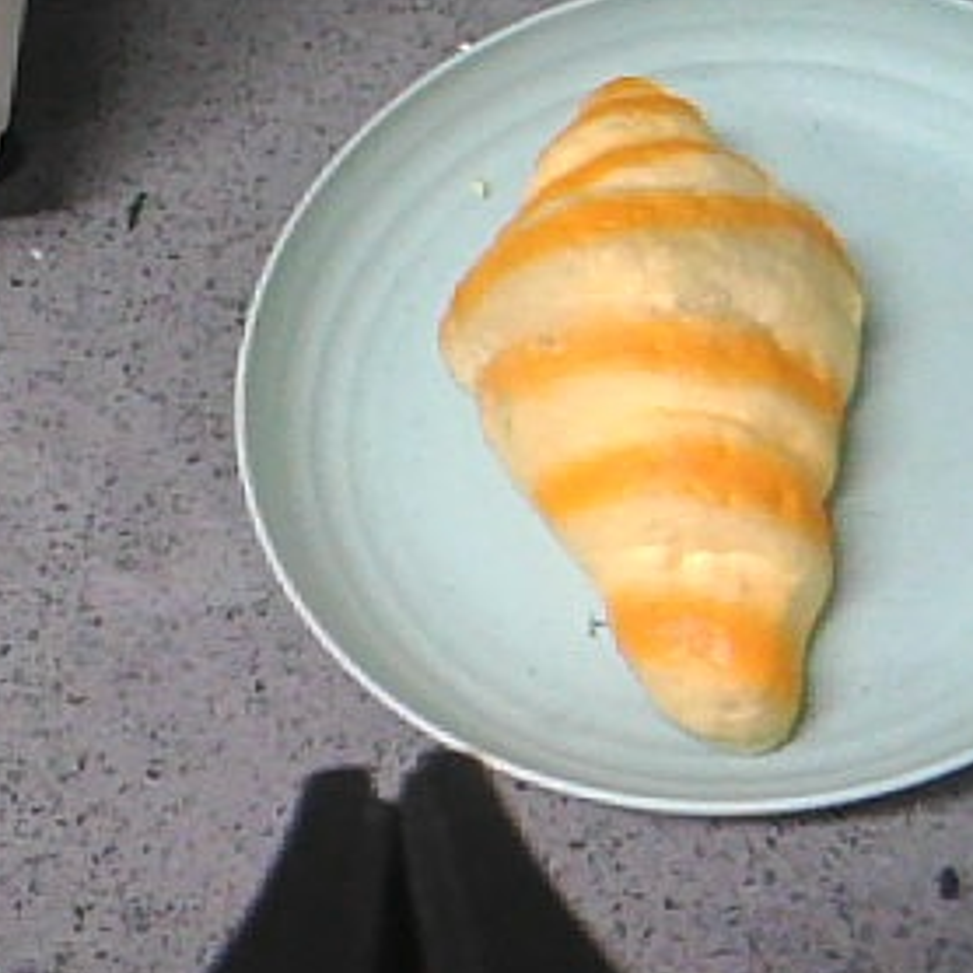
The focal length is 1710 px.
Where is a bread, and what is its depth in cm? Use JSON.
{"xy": [652, 337], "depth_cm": 32.3}
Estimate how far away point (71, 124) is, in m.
0.455
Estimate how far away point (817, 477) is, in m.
0.324
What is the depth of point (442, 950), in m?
0.088
